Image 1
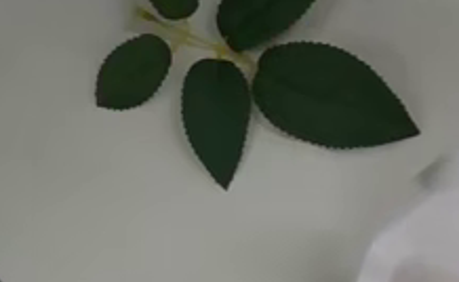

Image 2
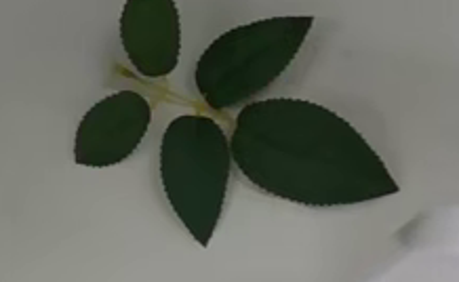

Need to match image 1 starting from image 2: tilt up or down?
Down
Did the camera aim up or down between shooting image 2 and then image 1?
Down
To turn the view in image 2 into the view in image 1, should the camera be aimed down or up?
Down
